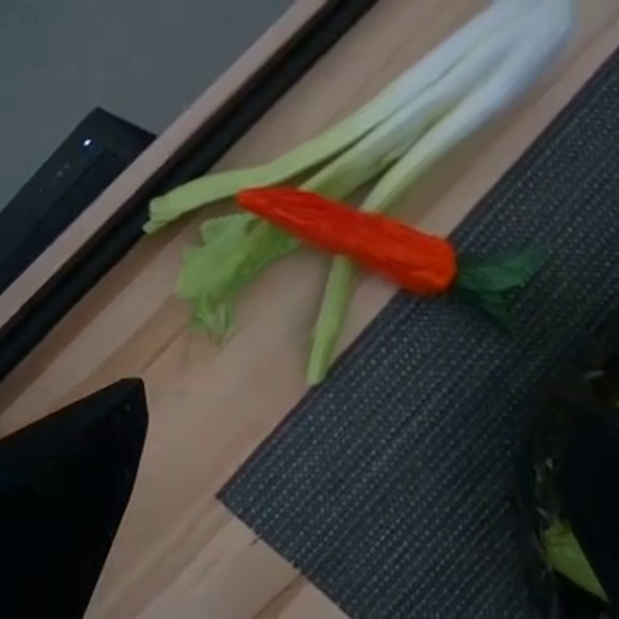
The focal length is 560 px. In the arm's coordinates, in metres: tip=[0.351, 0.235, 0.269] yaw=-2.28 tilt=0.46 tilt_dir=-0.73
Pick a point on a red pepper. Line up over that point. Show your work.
Red pepper: at (351, 239)
Where the gripper would land: (312, 388)
Gap right in the image ≈ 0.023 m
Gap up in the image ≈ 0.090 m
Image right, in the arm's axes = (cos(yaw), sin(yaw)) = (cos(-2.28), sin(-2.28)) = (-0.651, -0.759)
Image up, in the arm's axes = (-sin(yaw), cos(yaw)) = (0.759, -0.651)
Move = gap right × image right + gap up × image up = 0.023 × (-0.651, -0.759) + 0.090 × (0.759, -0.651) = (0.053, -0.076) m
Target = tip + move = (0.351, 0.235) + (0.053, -0.076) = (0.404, 0.159) m
Length of the move = √(0.053² + (-0.076)²) = 0.093 m
Lined up before moving (within 0.02 m)? 0.093 ≥ 0.02, so no
